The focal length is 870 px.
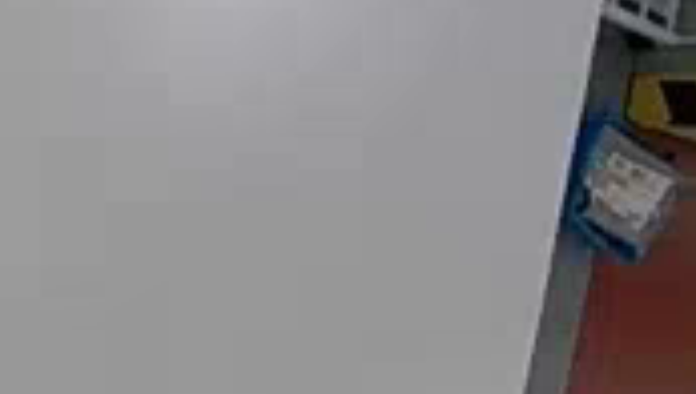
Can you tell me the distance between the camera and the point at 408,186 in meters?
0.36

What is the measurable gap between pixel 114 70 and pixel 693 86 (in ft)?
6.33

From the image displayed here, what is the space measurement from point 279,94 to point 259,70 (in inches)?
0.46

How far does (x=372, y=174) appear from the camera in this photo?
342mm

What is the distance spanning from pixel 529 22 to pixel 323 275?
0.483ft

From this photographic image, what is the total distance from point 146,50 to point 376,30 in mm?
99

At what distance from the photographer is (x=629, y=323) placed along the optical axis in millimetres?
2263

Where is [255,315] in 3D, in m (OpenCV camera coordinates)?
(-0.033, 0.042, 0.309)

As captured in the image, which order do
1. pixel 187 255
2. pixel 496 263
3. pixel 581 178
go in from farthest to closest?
pixel 581 178 → pixel 496 263 → pixel 187 255

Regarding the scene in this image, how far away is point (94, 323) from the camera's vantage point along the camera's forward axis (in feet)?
0.86

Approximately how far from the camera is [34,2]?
23.8 centimetres

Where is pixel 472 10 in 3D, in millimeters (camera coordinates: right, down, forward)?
(47, -73, 370)

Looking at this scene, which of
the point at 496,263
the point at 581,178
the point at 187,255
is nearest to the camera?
the point at 187,255

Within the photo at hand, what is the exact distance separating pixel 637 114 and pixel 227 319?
6.426 ft

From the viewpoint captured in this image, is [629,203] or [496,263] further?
[629,203]

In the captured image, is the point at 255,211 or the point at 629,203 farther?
the point at 629,203

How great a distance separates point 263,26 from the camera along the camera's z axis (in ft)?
0.97

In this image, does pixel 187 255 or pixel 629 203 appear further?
pixel 629 203

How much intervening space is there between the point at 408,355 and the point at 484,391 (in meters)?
0.06

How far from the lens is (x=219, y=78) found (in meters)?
0.29

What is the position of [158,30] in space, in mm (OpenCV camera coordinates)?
(-59, -51, 268)

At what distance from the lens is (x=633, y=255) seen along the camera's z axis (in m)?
2.01

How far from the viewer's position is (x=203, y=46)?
0.28 meters
